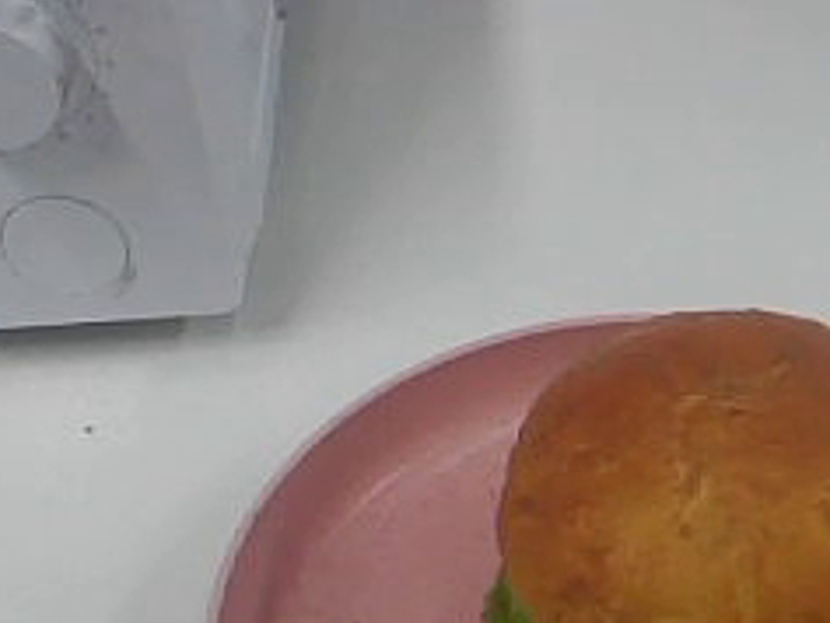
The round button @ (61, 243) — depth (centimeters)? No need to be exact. 49 centimeters
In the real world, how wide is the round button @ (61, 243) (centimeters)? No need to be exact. 3 centimeters
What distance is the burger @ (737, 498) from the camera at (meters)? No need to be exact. 0.34 meters
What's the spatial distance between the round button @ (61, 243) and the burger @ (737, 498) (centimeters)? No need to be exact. 24 centimeters
